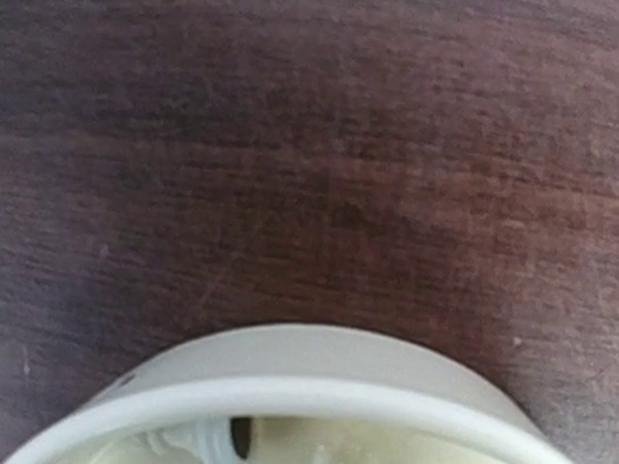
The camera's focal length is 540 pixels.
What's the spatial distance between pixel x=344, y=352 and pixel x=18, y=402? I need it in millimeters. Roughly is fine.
77 millimetres

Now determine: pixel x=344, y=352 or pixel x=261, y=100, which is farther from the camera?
pixel x=261, y=100

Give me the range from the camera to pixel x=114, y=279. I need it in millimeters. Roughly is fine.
102 millimetres

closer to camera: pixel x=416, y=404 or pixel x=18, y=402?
pixel x=416, y=404

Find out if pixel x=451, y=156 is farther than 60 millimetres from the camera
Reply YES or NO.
YES

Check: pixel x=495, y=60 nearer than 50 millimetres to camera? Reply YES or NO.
NO

